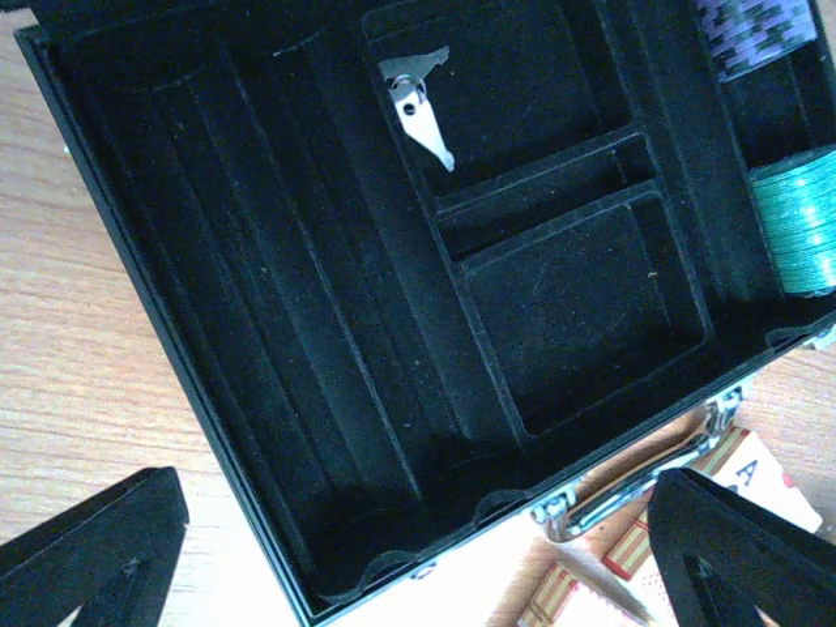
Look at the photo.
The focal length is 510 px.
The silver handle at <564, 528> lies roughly 0.138 meters from the fingertips.
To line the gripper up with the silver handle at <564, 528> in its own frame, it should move 0.061 meters to the right and 0.095 meters down.
